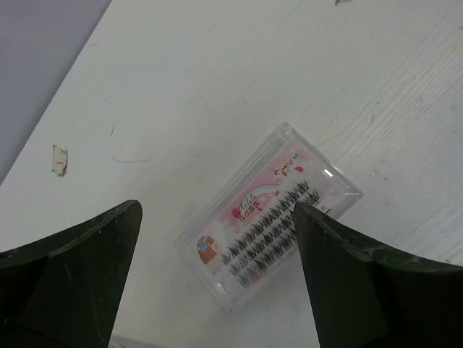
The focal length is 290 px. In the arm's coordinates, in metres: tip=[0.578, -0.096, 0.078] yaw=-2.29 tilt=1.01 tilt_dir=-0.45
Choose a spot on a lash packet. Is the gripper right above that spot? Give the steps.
Lash packet: at (239, 243)
Spot straight below the gripper: (247, 206)
Error right in the picture: about -0.007 m
Error up in the picture: about -0.026 m
Picture right, in the arm's axes = (cos(yaw), sin(yaw)) = (cos(-2.29), sin(-2.29)) = (-0.659, -0.752)
Picture up, in the arm's axes = (-sin(yaw), cos(yaw)) = (0.752, -0.659)
Move = error right * picture right + error up * picture up = -0.007 * (-0.659, -0.752) + (-0.026) * (0.752, -0.659) = (-0.015, 0.022) m
Goal = tip + move = (0.578, -0.096) + (-0.015, 0.022) = (0.563, -0.074) m
Distance to move = sqrt((-0.015)^2 + 0.022^2) = 0.027 m
Lined up (within 0.02 m)? 0.027 >= 0.02, so no
